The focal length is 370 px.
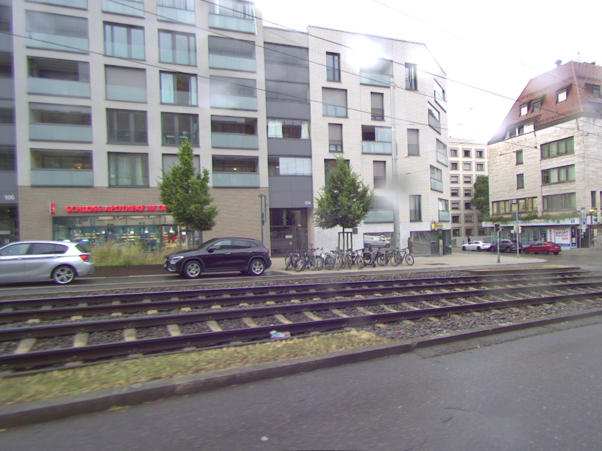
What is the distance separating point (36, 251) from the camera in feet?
41.5

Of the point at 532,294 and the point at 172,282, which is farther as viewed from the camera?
the point at 172,282

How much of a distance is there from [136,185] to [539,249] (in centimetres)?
4047

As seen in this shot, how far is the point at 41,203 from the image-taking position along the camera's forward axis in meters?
25.1

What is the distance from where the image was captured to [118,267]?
16.1m

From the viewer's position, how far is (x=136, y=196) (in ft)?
87.2

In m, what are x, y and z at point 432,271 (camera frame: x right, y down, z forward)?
(5.55, 1.88, 15.32)

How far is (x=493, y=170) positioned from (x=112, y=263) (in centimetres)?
5192

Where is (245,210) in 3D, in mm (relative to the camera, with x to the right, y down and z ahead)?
(-4236, -1077, 28621)

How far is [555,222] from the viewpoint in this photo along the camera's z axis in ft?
141

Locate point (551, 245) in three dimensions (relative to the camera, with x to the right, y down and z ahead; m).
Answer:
(27.47, 2.11, 38.92)

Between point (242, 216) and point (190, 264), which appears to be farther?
point (242, 216)

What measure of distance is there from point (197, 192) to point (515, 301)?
16.4 metres

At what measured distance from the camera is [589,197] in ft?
135

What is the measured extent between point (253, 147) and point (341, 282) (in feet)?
63.2

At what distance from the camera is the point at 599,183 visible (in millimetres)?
40832

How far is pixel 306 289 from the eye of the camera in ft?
31.4

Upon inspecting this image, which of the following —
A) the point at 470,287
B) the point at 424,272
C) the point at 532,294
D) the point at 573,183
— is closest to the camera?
the point at 532,294

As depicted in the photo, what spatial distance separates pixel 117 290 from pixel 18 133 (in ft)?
70.0

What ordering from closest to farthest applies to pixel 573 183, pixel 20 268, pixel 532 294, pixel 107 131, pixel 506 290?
pixel 532 294, pixel 506 290, pixel 20 268, pixel 107 131, pixel 573 183

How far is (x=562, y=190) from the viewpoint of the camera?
1669 inches

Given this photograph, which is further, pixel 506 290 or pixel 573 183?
pixel 573 183

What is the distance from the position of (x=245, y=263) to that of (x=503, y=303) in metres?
10.5
